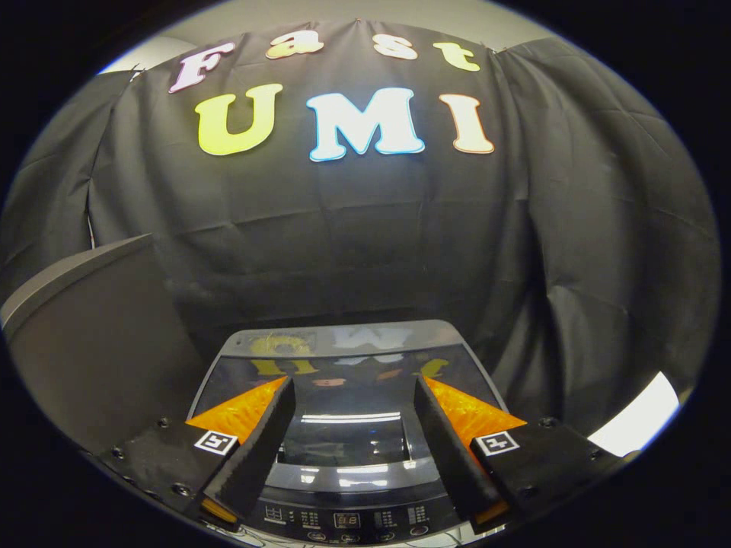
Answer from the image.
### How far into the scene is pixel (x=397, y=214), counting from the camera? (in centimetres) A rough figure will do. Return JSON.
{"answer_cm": 57}

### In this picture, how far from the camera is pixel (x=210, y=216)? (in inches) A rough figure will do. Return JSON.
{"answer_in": 21}

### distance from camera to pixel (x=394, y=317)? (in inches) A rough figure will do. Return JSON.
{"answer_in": 26}

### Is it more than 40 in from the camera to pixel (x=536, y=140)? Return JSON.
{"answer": false}

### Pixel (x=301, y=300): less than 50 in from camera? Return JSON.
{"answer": true}

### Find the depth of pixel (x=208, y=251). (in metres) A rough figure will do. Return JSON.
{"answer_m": 0.55}

